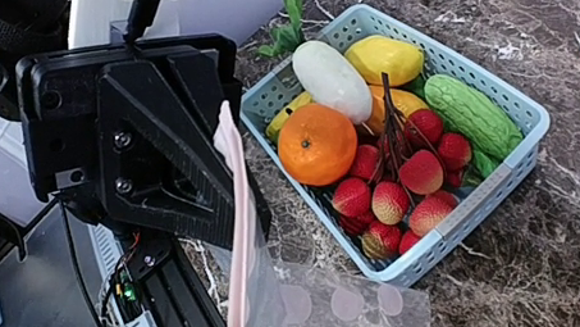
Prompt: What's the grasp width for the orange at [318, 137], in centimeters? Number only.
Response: 7.0

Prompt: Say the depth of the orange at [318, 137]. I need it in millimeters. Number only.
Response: 373

